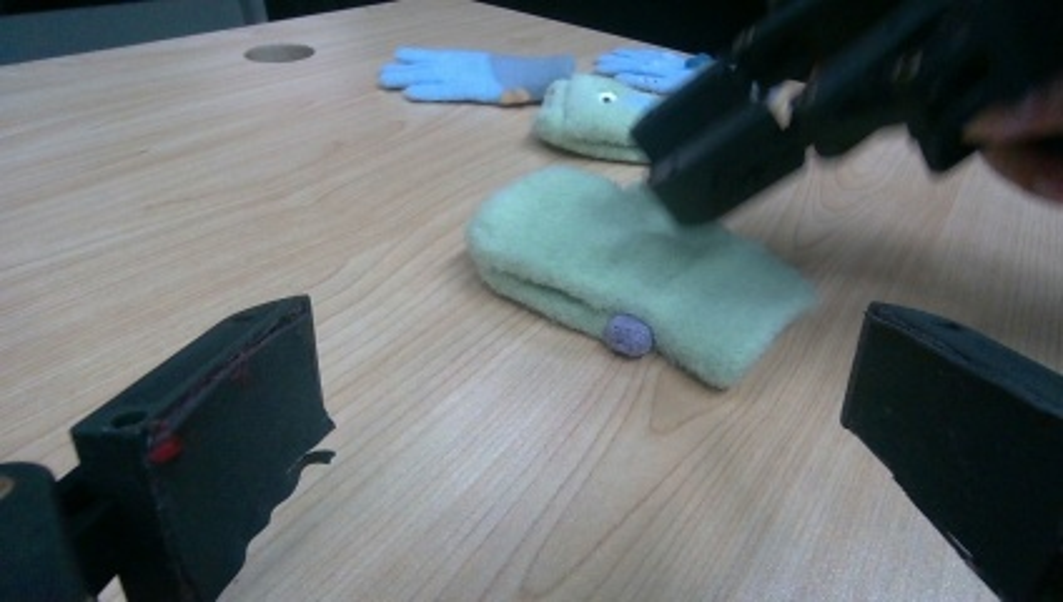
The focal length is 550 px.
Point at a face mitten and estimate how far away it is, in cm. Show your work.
Location: (650, 282)
Edges: (490, 200), (773, 339)
Apparent size = sqrt((773 - 490)^2 + (339 - 200)^2) = 315 px
True size: about 10.6 cm
Distance = focal length * true size / apparent size = 550 * 10.6 / 315 = 18.5 cm
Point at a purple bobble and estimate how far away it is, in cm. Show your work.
Location: (630, 332)
Edges: (611, 319), (644, 352)
Apparent size = sqrt((644 - 611)^2 + (352 - 319)^2) = 47 px
True size: about 1.5 cm
Distance = focal length * true size / apparent size = 550 * 1.5 / 47 = 17.6 cm
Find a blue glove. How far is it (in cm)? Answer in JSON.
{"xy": [650, 68], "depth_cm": 39.6}
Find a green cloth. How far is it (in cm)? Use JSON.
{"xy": [592, 109], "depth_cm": 28.7}
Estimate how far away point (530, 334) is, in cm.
18.5
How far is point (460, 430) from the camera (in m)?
0.15
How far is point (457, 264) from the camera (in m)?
0.21
